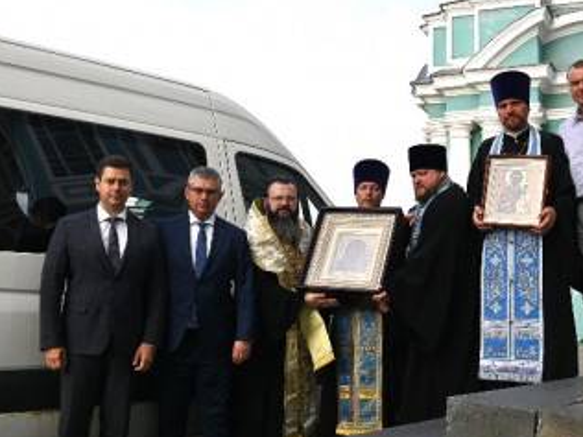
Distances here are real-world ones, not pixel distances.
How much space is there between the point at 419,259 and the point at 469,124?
11.6 metres

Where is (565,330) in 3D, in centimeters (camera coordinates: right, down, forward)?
(152, 62, 432)

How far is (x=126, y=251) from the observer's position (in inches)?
163

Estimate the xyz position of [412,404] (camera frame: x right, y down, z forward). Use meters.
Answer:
(0.69, 1.06, 4.50)

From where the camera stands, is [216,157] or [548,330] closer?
[548,330]

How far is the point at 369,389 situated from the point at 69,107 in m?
2.43

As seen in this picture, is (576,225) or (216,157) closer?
(576,225)

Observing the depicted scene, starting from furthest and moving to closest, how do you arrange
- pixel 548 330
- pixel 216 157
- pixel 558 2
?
pixel 558 2 > pixel 216 157 > pixel 548 330

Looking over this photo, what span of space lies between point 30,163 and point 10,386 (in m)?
1.15

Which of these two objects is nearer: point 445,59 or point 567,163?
point 567,163

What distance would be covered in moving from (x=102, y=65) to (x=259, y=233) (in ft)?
4.57

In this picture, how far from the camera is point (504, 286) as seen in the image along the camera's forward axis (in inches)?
172

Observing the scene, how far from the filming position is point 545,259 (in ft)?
14.0

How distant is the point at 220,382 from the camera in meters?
4.45

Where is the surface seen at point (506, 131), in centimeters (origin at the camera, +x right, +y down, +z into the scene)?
(126, -51, 454)

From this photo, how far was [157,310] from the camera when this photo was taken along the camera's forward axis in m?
4.20

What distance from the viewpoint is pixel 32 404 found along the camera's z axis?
4.17 metres

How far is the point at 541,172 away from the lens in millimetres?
4196

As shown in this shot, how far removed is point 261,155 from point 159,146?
0.89 metres

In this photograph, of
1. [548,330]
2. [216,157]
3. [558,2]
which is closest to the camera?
[548,330]

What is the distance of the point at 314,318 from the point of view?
483 centimetres

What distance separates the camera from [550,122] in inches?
592

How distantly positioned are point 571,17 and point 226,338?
12.6m
